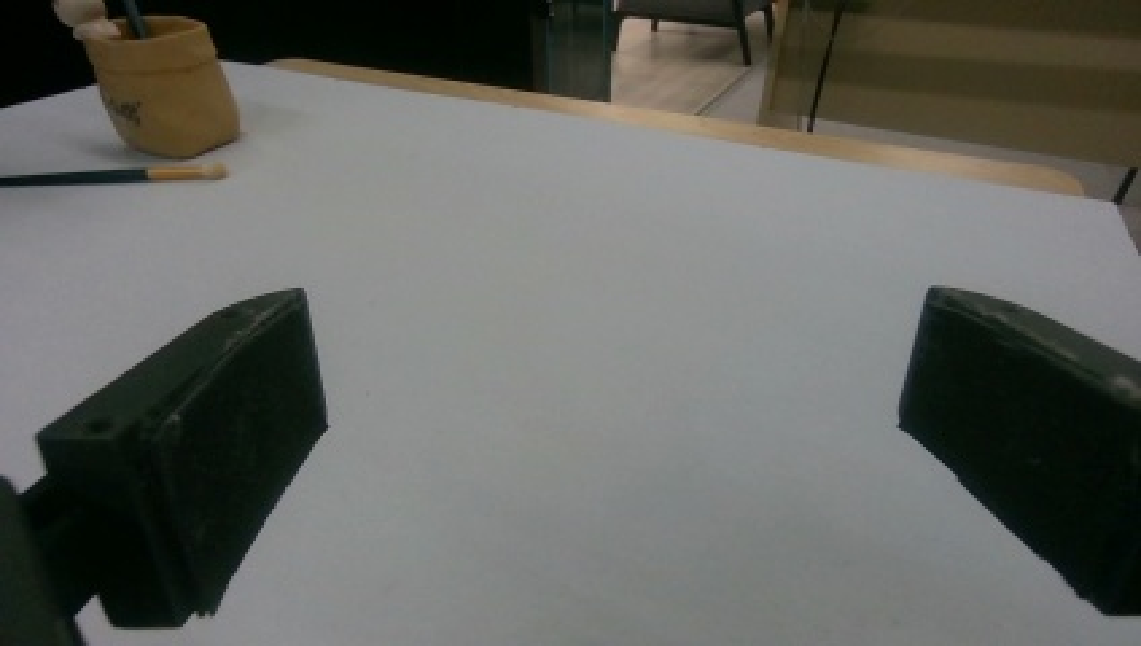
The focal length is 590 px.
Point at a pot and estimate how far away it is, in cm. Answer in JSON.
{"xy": [162, 87], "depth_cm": 37.8}
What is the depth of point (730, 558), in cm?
16.5
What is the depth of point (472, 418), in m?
0.211
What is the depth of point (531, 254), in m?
0.299
